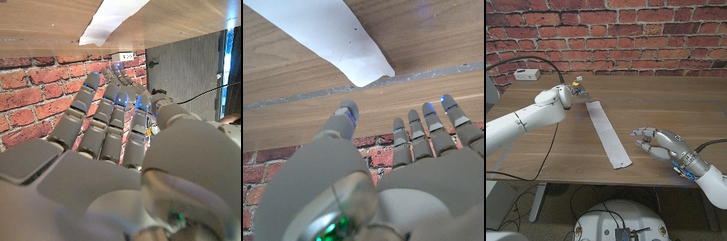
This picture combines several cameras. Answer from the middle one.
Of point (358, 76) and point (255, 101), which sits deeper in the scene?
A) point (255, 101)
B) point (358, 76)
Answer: A)
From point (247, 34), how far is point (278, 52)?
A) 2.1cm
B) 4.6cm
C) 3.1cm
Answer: C)
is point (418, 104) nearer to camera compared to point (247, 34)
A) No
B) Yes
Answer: A)
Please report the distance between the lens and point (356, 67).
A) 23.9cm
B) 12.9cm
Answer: A)
